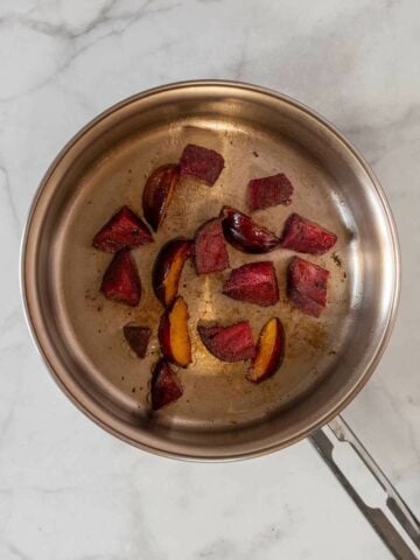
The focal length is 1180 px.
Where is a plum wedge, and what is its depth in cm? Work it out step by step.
Position in the image: (175, 334)
Endpoints: (174, 300), (177, 364)
Apparent size = √((177 − 174)² + (364 − 300)²) = 64 px
True size ≈ 4.3 cm
Depth = focal length × true size ÷ apparent size = 1180 × 4.3 ÷ 64 = 79.3 cm
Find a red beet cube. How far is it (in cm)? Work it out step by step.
Position in the image: (307, 286)
Endpoints: (298, 257), (316, 316)
Apparent size = √((316 − 298)² + (316 − 257)²) = 62 px
True size ≈ 4.3 cm
Depth = focal length × true size ÷ apparent size = 1180 × 4.3 ÷ 62 = 81.8 cm
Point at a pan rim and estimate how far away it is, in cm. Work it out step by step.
Position in the image: (198, 450)
Endpoints: (139, 447), (289, 97)
Apparent size = √((289 − 139)² + (447 − 97)²) = 381 px
True size ≈ 24.6 cm
Depth = focal length × true size ÷ apparent size = 1180 × 24.6 ÷ 381 = 76.2 cm
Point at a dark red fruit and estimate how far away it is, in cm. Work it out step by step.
Position in the image: (159, 194)
Endpoints: (153, 230), (169, 163)
Apparent size = √((169 − 153)² + (230 − 163)²) = 69 px
True size ≈ 4.6 cm
Depth = focal length × true size ÷ apparent size = 1180 × 4.6 ÷ 69 = 78.7 cm
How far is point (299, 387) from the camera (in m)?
0.815
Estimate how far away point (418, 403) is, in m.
0.829
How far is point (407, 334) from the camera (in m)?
0.830
